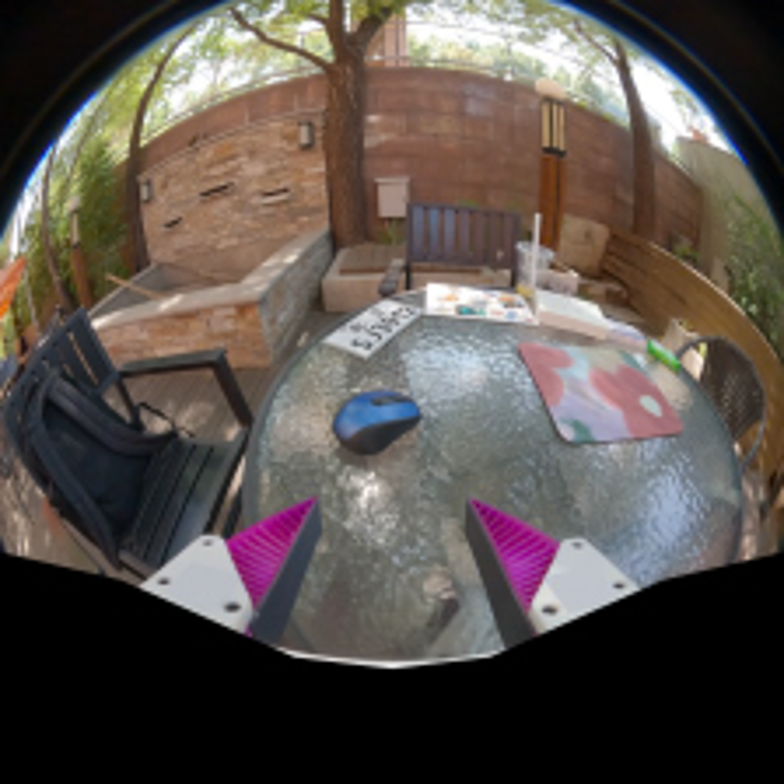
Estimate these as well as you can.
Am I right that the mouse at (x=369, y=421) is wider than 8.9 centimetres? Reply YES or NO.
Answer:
NO.
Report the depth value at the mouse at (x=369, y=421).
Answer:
About 28.7 centimetres.
